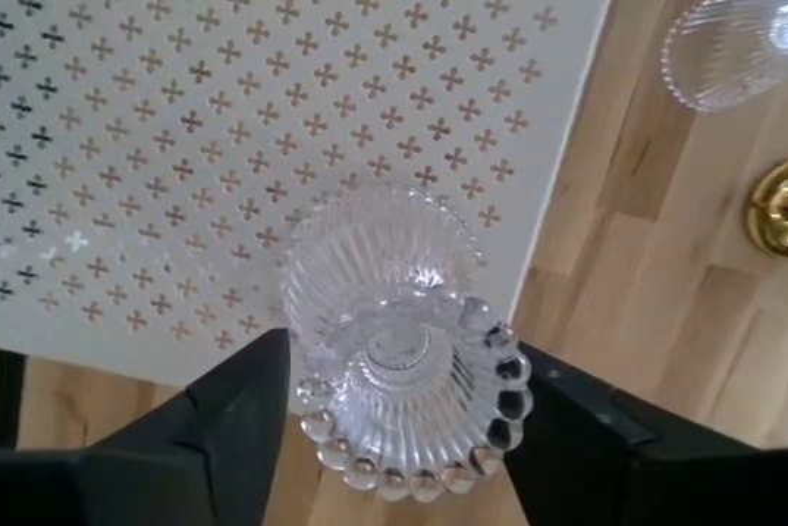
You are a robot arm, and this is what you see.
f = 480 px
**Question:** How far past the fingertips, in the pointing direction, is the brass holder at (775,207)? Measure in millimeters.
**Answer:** 209

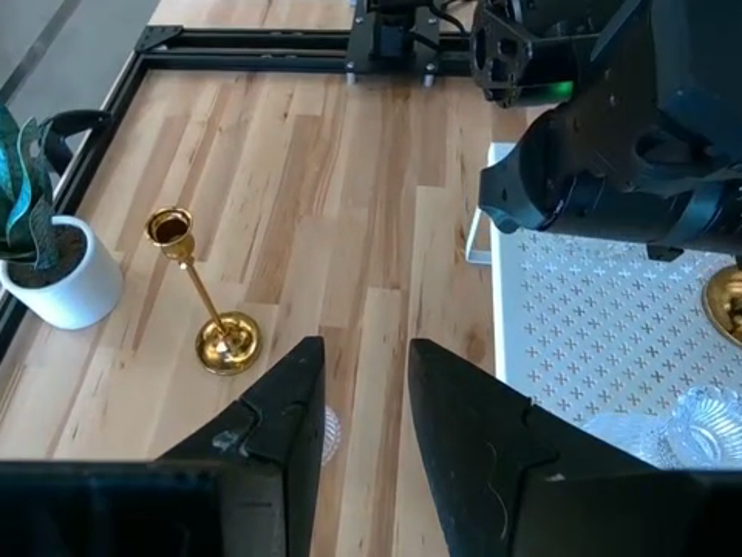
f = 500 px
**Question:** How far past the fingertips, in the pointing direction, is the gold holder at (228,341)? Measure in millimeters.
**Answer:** 346

